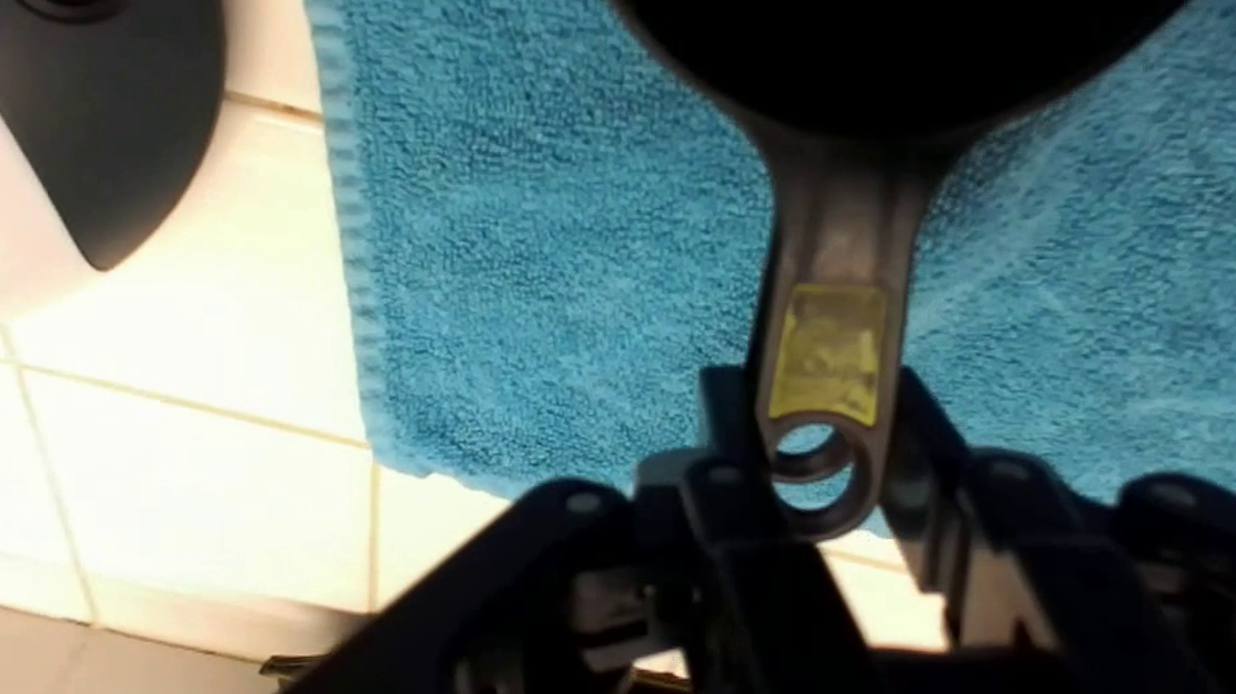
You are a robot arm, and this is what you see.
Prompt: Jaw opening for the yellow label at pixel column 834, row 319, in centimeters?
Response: 1.5 centimetres

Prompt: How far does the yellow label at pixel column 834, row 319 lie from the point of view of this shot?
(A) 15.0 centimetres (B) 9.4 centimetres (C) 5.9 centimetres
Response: A

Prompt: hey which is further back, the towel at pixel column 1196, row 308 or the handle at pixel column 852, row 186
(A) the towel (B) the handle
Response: A

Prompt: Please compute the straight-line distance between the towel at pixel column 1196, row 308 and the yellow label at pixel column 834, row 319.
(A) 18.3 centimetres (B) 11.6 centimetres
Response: B

